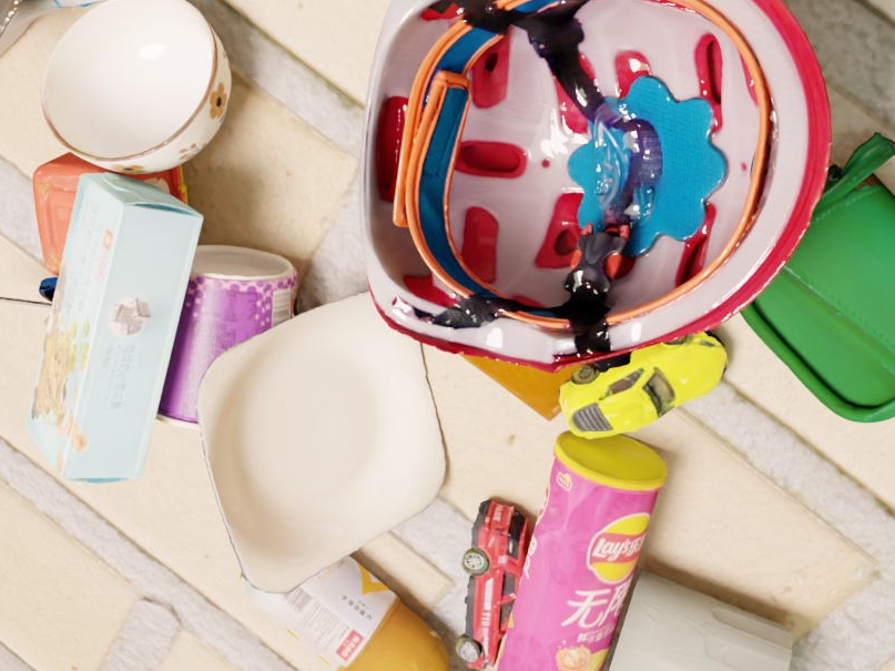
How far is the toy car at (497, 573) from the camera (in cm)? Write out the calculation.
Endpoints: (508, 503), (466, 666)
Physical size ≈ 11.6 cm
Size in pixels = √((508 − 466)² + (666 − 503)²) = 168 px
Focal length ≈ 1020 px
Distance from the camera = focal length × physical size ÷ size in pixels = 1020 × 11.6 ÷ 168 = 70.4 cm
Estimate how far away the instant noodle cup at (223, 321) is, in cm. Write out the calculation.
Endpoints: (234, 246), (193, 423)
Physical size ≈ 11.9 cm
Size in pixels = √((234 − 193)² + (423 − 246)²) = 182 px
Distance from the camera = focal length × physical size ÷ size in pixels = 1020 × 11.9 ÷ 182 = 66.7 cm
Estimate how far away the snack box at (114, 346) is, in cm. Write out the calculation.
Endpoints: (144, 183), (75, 480)
Physical size ≈ 18.3 cm
Size in pixels = √((144 − 75)² + (480 − 183)²) = 305 px
Distance from the camera = focal length × physical size ÷ size in pixels = 1020 × 18.3 ÷ 305 = 61.2 cm
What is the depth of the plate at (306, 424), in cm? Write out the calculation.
Endpoints: (285, 321), (360, 549)
Physical size ≈ 15.2 cm
Size in pixels = √((360 − 285)² + (549 − 321)²) = 240 px
Distance from the camera = focal length × physical size ÷ size in pixels = 1020 × 15.2 ÷ 240 = 64.6 cm
